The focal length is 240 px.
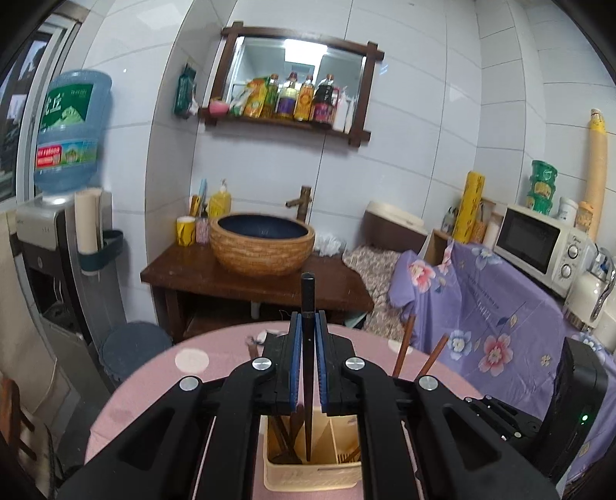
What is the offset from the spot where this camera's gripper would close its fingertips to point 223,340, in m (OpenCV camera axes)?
(-0.184, 0.147, 0.341)

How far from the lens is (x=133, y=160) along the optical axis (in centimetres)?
55.7

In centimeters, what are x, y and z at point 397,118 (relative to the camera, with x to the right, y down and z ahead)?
(43.7, -68.2, 94.4)

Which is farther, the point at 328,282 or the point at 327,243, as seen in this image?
the point at 327,243

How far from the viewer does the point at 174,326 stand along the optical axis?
74.7 centimetres

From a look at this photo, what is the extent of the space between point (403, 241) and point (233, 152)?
32.92 inches

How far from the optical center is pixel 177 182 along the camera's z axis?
32.78 inches

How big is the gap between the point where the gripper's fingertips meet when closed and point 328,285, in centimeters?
68.1

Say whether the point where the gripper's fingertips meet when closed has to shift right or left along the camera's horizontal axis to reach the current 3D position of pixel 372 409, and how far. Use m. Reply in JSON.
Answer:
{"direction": "right", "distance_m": 0.018}

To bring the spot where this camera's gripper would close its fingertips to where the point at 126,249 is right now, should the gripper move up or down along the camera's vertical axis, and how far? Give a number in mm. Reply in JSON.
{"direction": "up", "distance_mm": 66}

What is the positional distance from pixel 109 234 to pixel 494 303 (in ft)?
4.60

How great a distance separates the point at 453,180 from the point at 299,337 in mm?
1359

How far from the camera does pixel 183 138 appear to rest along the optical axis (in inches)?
30.46

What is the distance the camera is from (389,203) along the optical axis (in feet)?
3.64

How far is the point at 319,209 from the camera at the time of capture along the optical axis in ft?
3.58

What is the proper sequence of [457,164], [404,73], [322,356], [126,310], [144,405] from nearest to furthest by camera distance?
[322,356] < [144,405] < [126,310] < [404,73] < [457,164]

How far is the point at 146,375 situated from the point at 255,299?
414mm

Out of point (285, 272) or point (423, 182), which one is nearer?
point (285, 272)

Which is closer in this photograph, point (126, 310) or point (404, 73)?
point (126, 310)

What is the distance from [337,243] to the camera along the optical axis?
109.3cm

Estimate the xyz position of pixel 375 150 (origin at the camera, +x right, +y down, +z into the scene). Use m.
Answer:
(0.320, -0.510, 1.004)

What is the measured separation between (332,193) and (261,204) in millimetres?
329

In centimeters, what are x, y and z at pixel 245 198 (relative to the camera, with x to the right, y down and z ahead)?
(-28.9, -27.4, 103.7)

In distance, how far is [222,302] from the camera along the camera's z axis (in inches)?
40.34

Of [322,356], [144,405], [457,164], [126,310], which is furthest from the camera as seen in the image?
[457,164]

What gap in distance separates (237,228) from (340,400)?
2.998ft

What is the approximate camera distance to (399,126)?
37.83 inches
